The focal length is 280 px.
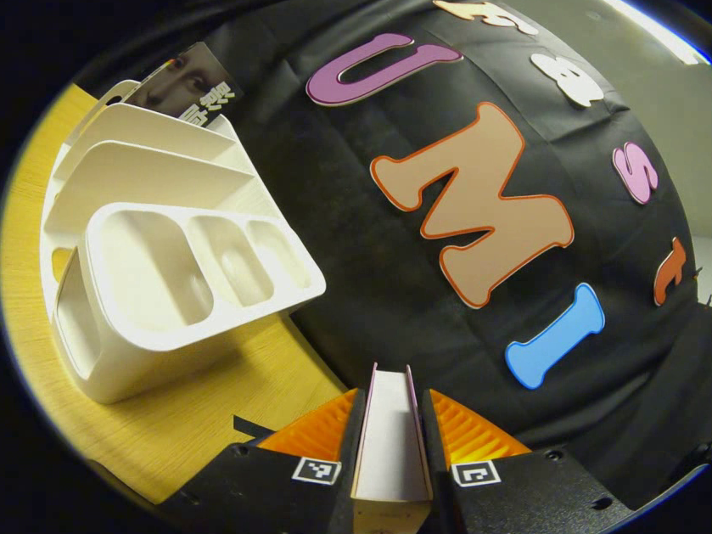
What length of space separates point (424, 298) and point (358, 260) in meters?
0.14

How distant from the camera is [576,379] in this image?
16.92 inches

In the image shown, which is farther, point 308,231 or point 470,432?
point 308,231

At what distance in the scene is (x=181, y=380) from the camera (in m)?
0.23

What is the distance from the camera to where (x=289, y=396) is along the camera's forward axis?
0.37 metres

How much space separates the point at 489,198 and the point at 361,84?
34.0 cm

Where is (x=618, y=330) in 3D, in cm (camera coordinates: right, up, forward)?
(63.7, -18.0, 41.6)

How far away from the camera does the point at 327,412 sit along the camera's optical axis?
4.30 inches

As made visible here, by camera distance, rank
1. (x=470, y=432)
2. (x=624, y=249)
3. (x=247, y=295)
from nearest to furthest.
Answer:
(x=470, y=432) < (x=247, y=295) < (x=624, y=249)

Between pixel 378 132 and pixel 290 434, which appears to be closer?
pixel 290 434

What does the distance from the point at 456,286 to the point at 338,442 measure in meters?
0.42

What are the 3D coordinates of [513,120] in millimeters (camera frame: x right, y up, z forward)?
(290, 328, 388)

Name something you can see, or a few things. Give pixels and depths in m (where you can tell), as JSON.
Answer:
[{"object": "pink book", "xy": [389, 429], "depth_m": 0.101}, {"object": "wooden table", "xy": [195, 420], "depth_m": 0.201}, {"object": "white bookshelf", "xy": [170, 267]}]

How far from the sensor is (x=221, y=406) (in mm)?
250

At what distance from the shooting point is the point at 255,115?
0.51 metres

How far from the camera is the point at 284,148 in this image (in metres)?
0.49

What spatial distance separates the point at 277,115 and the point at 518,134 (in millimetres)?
496

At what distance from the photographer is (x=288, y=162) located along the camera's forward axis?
49.5 cm
